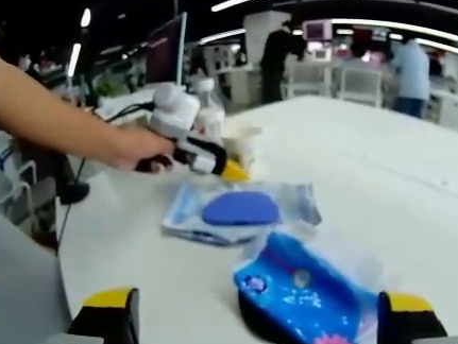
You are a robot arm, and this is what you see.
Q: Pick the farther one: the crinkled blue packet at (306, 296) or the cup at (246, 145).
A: I'd go with the cup.
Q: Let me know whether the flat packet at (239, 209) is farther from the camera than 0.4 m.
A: no
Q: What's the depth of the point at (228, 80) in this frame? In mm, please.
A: The point at (228, 80) sits about 4319 mm away.
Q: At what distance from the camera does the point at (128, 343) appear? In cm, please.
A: 6.0 cm from the camera.
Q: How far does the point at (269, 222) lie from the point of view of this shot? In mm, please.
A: The point at (269, 222) sits about 287 mm away.
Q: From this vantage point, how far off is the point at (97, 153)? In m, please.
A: Depth: 0.279 m.
